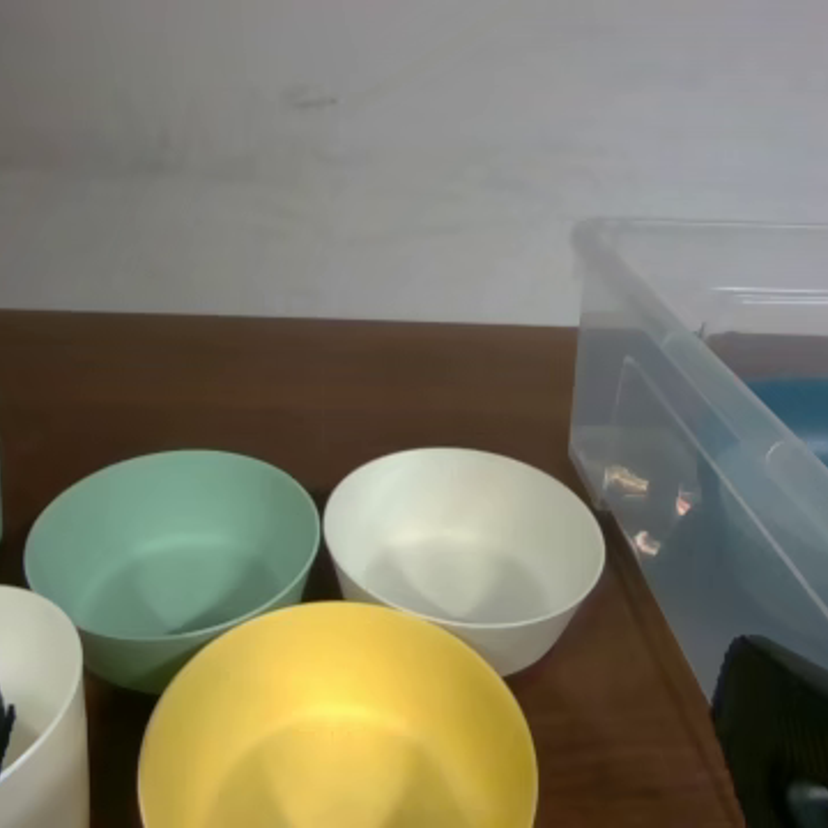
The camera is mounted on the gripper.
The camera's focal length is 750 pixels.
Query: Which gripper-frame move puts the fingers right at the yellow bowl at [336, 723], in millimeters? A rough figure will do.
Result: Left: 11 mm; down: 157 mm; forward: 132 mm
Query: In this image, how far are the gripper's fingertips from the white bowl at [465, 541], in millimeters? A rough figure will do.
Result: 289 mm
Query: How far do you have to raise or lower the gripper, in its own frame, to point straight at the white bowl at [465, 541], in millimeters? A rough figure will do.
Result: Down: 151 mm
